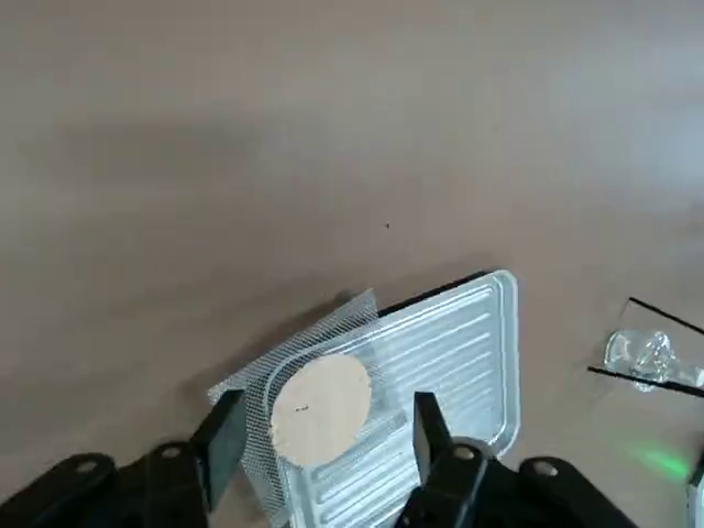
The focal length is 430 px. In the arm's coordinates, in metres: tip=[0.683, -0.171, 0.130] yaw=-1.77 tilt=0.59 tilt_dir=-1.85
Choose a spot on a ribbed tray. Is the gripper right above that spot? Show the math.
Ribbed tray: at (441, 352)
Where the gripper would land: (225, 322)
Gap right in the picture ≈ 0.185 m
Gap up in the picture ≈ -0.059 m
Picture right, in the arm's axes = (cos(yaw), sin(yaw)) = (cos(-1.77), sin(-1.77)) = (-0.198, -0.980)
Picture up, in the arm's axes = (-sin(yaw), cos(yaw)) = (0.980, -0.198)
Move = gap right × picture right + gap up × picture up = 0.185 × (-0.198, -0.980) + (-0.059) × (0.980, -0.198) = (-0.094, -0.170) m
New position = tip + move = (0.683, -0.171) + (-0.094, -0.170) = (0.589, -0.341) m
Length of the move = √((-0.094)² + (-0.170)²) = 0.194 m
Lined up (within 0.02 m)? 0.194 ≥ 0.02, so no
